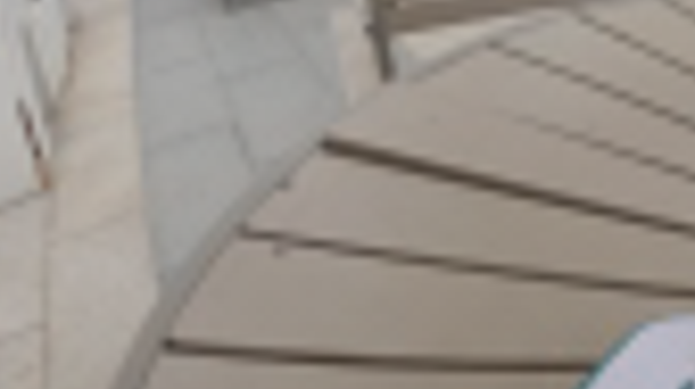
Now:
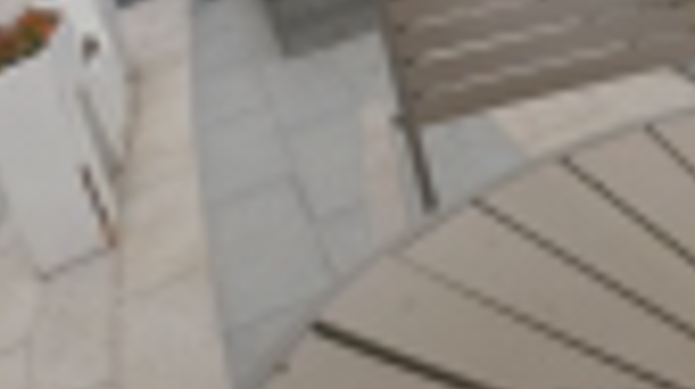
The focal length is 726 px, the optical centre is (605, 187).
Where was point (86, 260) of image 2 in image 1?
[20, 203]
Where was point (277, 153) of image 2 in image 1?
[216, 101]
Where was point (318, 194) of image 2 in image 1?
[258, 140]
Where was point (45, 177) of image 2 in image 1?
out of view
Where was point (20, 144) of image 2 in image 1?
out of view
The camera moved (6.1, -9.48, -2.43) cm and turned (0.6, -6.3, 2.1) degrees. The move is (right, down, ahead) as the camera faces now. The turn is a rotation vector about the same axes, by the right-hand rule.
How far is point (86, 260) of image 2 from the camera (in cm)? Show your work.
Same point in image 1: (20, 203)
Lens distortion: too large to triangulate
Depth ≈ 173.2 cm
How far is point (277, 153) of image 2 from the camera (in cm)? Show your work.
Same point in image 1: (216, 101)
Lens distortion: too large to triangulate
Depth ≈ 213.4 cm
